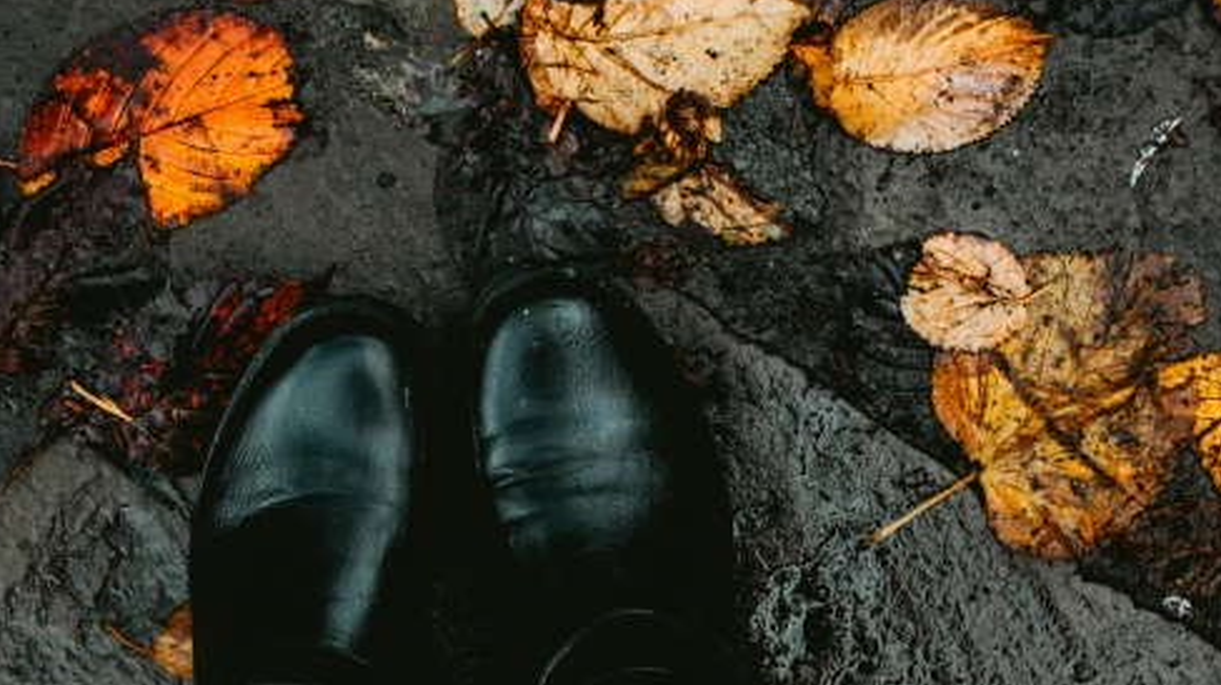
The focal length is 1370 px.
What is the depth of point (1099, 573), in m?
0.534
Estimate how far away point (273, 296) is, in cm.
55.8
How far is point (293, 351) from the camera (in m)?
0.545
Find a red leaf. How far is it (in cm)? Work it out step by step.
Pixel: (176, 371)
Endpoints: (93, 441), (293, 281)
Apparent span = sqrt((293 - 93)**2 + (441 - 281)**2) = 256 px
Real span ~ 10.4 cm
Depth = focal length * real span / apparent span = 1370 * 10.4 / 256 = 55.7 cm
